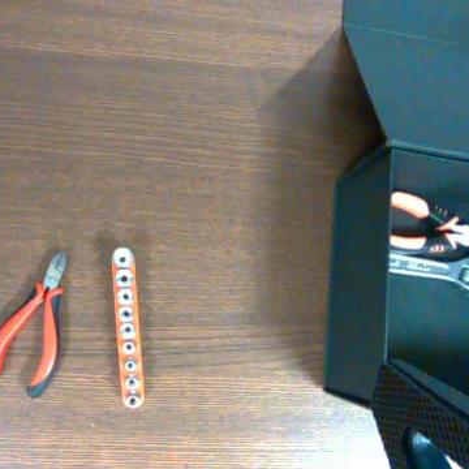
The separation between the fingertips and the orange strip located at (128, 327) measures 9.3 inches.
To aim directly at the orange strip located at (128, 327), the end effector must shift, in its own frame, down.
